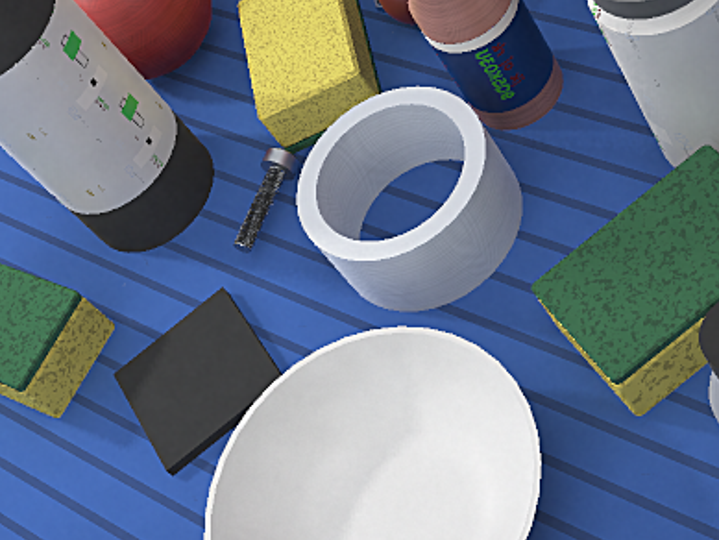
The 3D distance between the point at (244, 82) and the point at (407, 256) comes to 21.5 cm.
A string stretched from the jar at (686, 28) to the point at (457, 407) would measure 19.3 cm.
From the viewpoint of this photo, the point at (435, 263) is 71.7 cm away.
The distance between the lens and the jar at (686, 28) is 62.0 cm.
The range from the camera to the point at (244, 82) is 88.0 cm.
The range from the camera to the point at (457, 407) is 69.5 cm.
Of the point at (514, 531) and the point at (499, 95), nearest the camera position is the point at (514, 531).
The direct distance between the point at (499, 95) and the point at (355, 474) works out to 19.3 cm.
